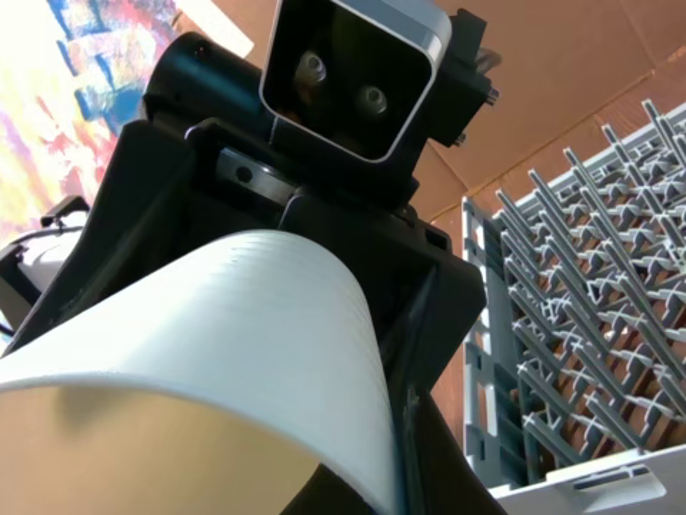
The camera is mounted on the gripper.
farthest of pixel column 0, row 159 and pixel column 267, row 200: pixel column 0, row 159
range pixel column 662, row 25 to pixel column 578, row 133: 19 centimetres
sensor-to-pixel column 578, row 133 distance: 73 centimetres
